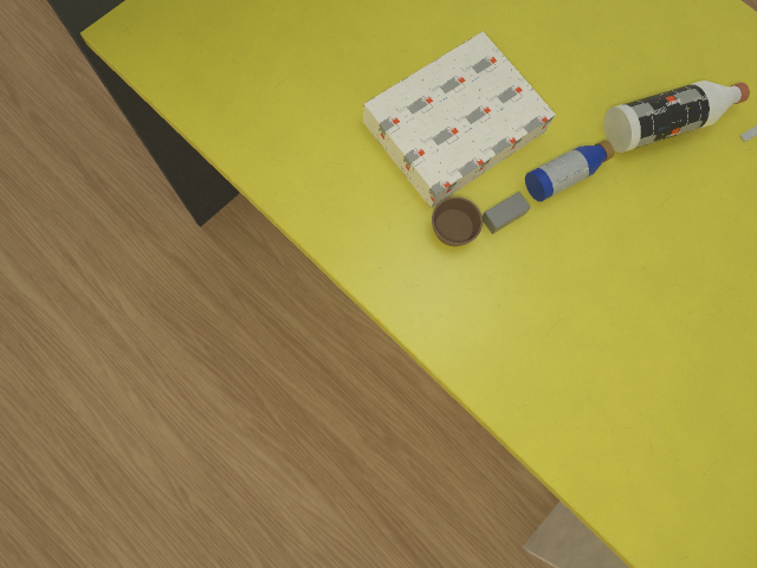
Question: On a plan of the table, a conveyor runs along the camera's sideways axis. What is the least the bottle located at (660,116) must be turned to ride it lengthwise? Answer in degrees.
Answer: About 19°.

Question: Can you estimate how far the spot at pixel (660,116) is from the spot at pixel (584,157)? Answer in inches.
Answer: About 5.0 inches.

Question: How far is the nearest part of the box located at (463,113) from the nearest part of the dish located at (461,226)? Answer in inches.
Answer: About 0.2 inches.

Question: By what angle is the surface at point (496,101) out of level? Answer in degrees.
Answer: About 0°.

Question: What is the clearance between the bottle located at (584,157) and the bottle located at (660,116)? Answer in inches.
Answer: About 0.8 inches.

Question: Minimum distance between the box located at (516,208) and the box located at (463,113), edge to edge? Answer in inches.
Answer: About 2.1 inches.

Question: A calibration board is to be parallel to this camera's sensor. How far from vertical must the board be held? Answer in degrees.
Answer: About 74°.

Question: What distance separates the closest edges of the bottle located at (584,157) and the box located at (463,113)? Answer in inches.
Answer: About 1.7 inches.

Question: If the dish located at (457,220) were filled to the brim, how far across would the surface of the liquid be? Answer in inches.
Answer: About 2.7 inches.

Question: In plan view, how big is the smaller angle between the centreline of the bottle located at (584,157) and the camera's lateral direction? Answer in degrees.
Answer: About 29°.

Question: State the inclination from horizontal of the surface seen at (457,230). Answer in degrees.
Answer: About 0°.

